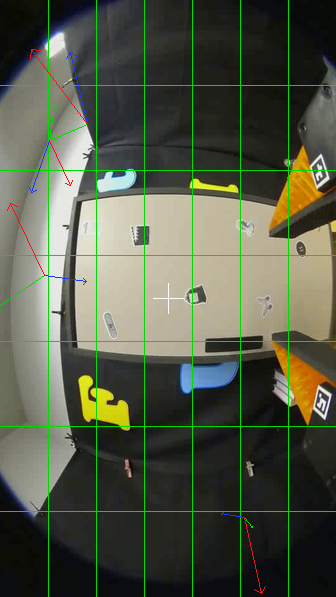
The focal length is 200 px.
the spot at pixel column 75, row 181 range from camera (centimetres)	106.0
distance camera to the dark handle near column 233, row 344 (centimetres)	44.5
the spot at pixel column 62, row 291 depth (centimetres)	91.6
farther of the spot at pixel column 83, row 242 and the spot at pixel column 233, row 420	spot at pixel column 233, row 420
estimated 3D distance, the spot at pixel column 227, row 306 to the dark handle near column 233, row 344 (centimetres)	9.3
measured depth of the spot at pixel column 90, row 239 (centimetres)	44.7
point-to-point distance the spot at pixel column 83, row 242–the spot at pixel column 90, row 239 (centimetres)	2.3
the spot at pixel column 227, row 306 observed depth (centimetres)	44.3
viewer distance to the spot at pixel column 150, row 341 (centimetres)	45.6
